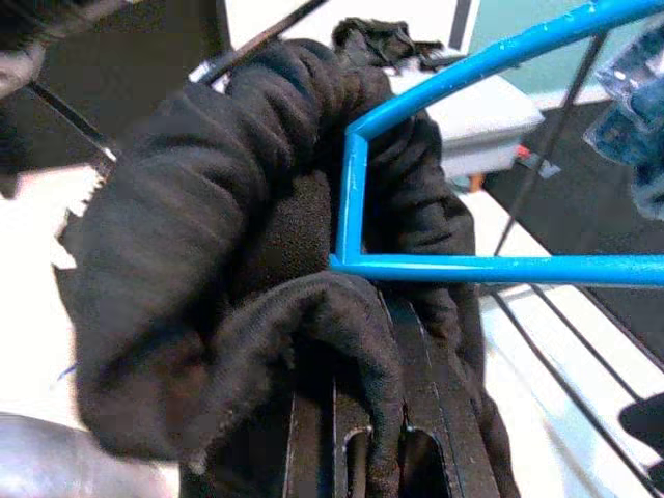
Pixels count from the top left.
What is the Euclidean distance between point (452, 406) and point (399, 397)? Measure in mm. No need to be exact. Write numbers in words.
=> Nine millimetres.
Distance, point (233, 32) to point (382, 445)? Measure in mm. No need to be exact. Write numbers in words.
=> One thousand two hundred twenty-nine millimetres.
Tell me the distance from the viewpoint to point (399, 397). Measure in mm. No need to be exact. Write numbers in words.
=> Sixty-four millimetres.
Camera distance of point (233, 32)? Measure in mm. No need to be exact. Write numbers in words.
=> One thousand one hundred four millimetres.
From the camera, how far is point (382, 445)? Measure in mm. No need to be exact. Write numbers in words.
=> Sixty-two millimetres.
Guess how far point (468, 44) is from the lens. Measure in mm. No need to be exact. Write numbers in words.
=> One thousand two hundred sixty millimetres.
Tell me how far into the scene point (341, 329) sits, measured from the camera. Measure in mm. No need to be exact. Write numbers in words.
=> Sixty-six millimetres.
From the camera, how far is point (452, 406)? Measure in mm. No need to be exact. Write numbers in words.
=> Sixty-six millimetres.
